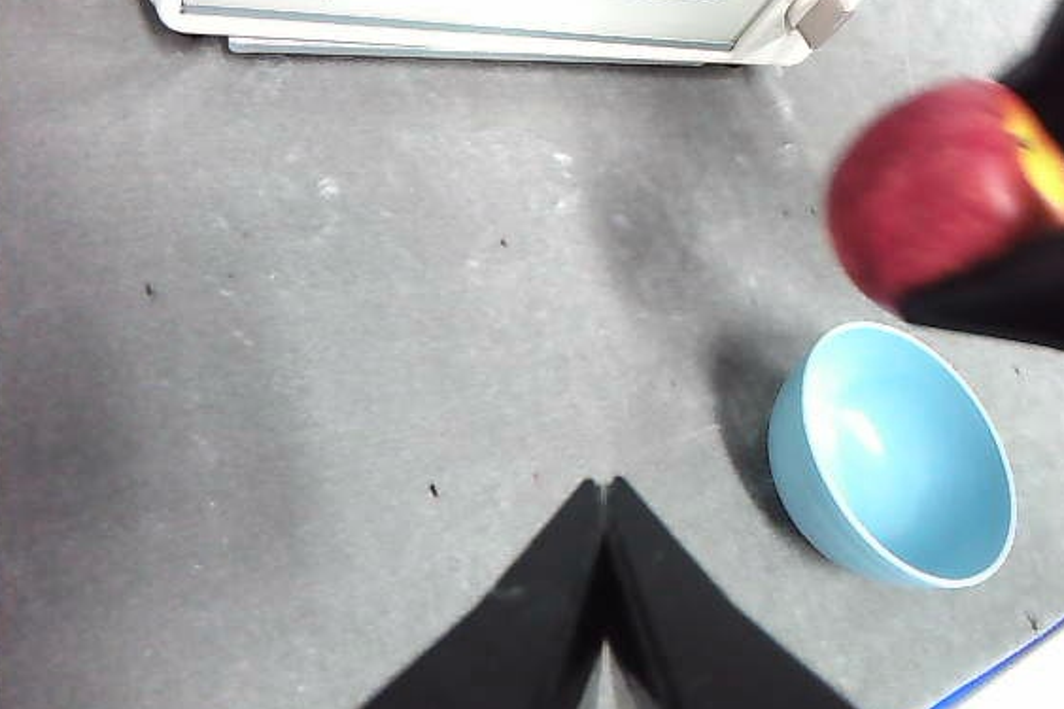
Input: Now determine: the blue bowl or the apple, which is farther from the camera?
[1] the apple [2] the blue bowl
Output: [2]
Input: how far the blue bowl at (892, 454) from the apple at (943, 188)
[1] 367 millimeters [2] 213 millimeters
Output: [2]
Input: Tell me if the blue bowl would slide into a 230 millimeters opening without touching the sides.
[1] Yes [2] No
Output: [1]
